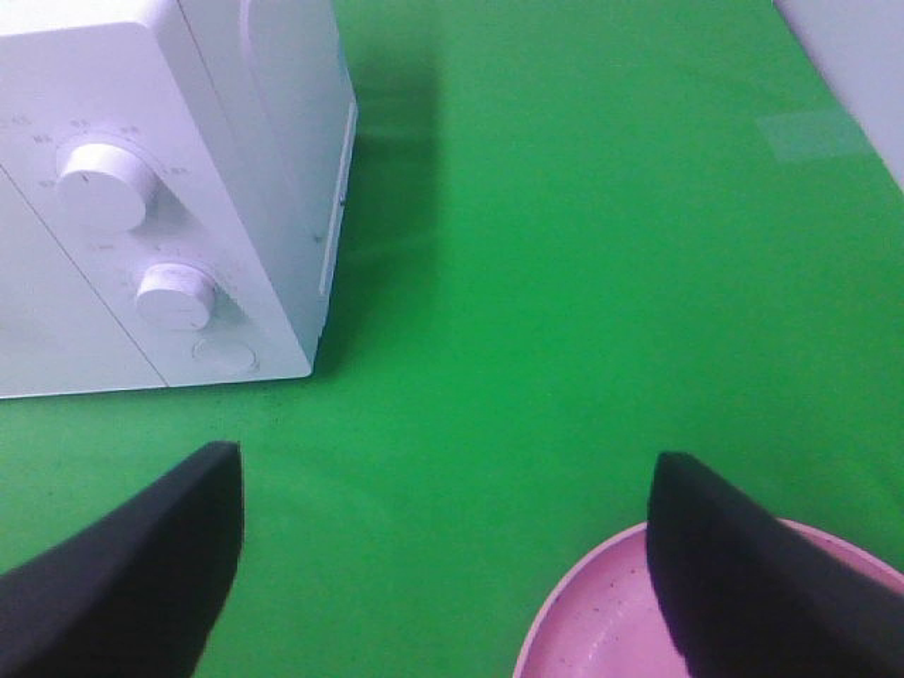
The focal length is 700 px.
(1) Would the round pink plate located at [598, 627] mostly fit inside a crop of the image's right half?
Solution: yes
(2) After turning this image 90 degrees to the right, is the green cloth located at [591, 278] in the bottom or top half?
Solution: bottom
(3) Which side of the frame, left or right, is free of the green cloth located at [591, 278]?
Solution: left
